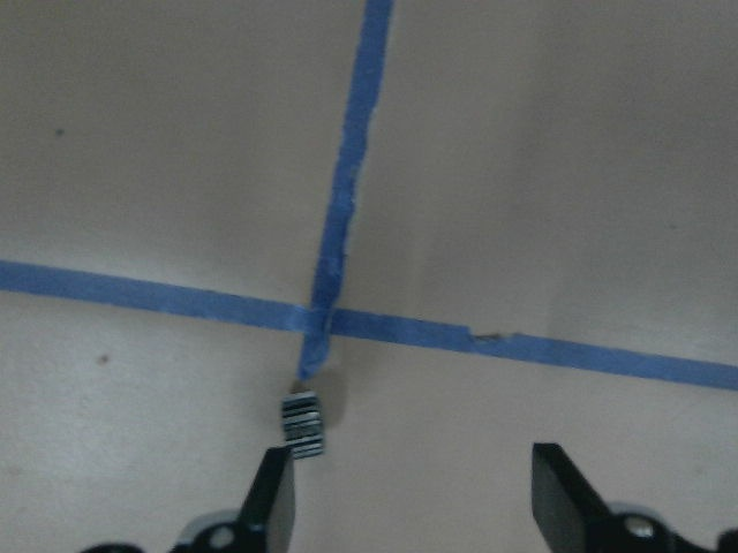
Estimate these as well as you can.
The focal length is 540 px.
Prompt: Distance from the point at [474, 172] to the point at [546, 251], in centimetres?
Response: They're about 4.0 cm apart.

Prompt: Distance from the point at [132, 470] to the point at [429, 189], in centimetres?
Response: They're about 14.6 cm apart.

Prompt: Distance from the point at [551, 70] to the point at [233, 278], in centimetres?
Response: They're about 13.1 cm apart.

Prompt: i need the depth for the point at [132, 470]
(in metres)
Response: 0.192 m or so.

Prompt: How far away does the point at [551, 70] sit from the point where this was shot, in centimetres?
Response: It's about 18.5 cm away.

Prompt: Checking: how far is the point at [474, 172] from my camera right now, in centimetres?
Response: Roughly 18.8 cm.

